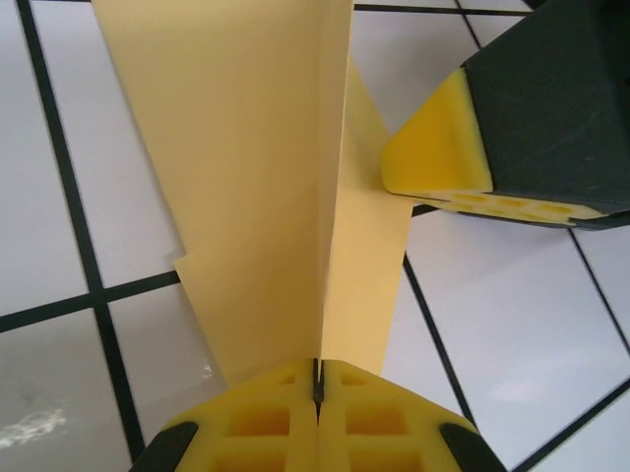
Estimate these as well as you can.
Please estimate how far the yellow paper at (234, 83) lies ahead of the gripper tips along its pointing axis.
Estimated 82 mm.
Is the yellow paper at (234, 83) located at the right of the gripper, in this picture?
No.
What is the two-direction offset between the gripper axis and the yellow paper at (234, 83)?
Shift 30 mm to the left and 60 mm up.
